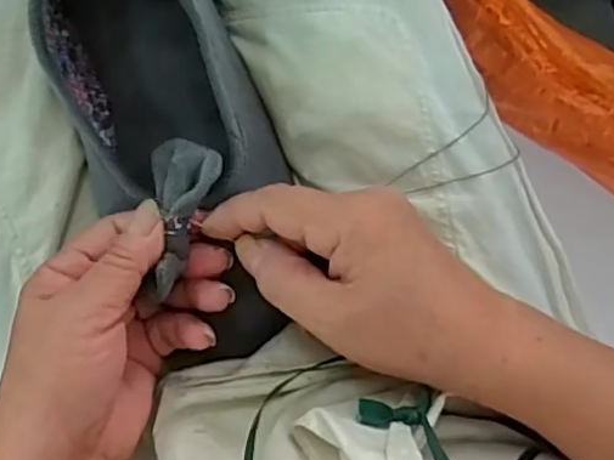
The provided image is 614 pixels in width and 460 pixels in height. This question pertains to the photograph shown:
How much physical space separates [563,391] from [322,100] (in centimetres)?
16.8

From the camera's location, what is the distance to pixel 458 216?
1.161 ft

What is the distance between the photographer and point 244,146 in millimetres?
333

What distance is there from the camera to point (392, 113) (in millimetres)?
341

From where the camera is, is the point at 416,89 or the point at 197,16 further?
the point at 416,89

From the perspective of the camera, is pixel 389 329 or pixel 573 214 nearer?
pixel 389 329

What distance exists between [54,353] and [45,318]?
0.01 m

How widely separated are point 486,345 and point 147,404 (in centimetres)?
15.3

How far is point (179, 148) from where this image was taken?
1.034ft

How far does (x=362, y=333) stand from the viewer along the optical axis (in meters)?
0.28

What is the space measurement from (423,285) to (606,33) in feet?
1.40

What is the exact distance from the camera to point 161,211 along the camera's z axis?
1.020ft

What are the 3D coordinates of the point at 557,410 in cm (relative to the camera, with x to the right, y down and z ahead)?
(9.8, 7.0, 28.3)

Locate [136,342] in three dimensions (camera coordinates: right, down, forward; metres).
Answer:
(-0.082, 0.053, 0.333)

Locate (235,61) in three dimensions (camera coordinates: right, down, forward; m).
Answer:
(-0.037, -0.086, 0.340)

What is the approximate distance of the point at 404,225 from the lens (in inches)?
11.41

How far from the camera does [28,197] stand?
1.116 feet

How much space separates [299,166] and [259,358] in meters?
0.10

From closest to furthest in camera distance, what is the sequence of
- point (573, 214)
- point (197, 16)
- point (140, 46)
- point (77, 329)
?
point (77, 329)
point (197, 16)
point (140, 46)
point (573, 214)

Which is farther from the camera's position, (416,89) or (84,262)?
(416,89)

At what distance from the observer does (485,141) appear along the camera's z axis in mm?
371

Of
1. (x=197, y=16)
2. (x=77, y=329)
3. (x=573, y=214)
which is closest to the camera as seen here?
(x=77, y=329)

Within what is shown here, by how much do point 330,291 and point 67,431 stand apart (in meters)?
0.12
